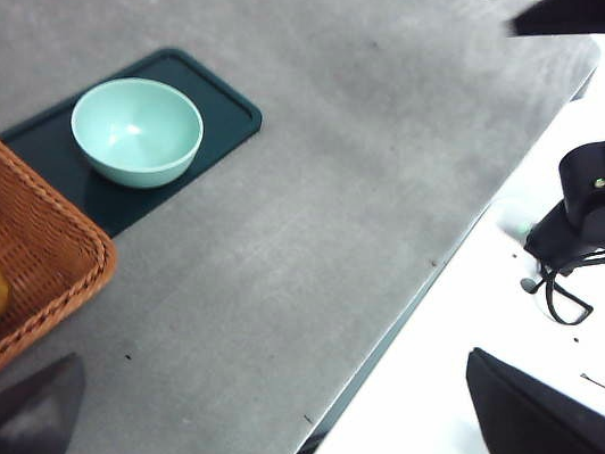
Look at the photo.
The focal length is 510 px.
What's the minimum gripper opening that fits around the bowl (cm)? It measures about 12.0 cm.
From the camera, how far is the bowl (cm)? The camera is 55.5 cm from the bowl.
